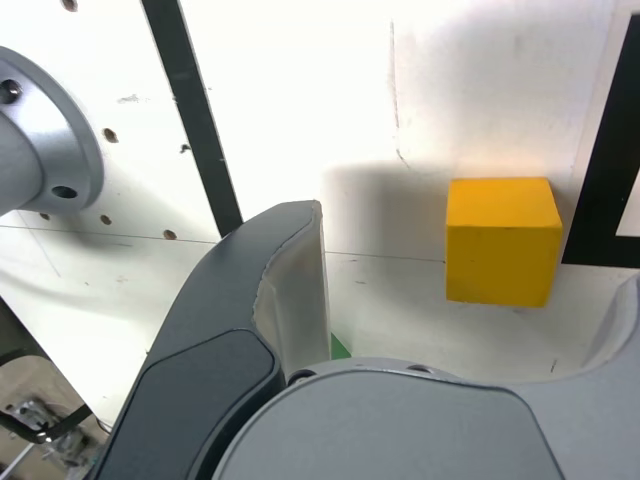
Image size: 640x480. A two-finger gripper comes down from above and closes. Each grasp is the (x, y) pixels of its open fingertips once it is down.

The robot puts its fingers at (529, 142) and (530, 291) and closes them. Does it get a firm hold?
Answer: Yes

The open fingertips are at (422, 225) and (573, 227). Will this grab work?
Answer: Yes

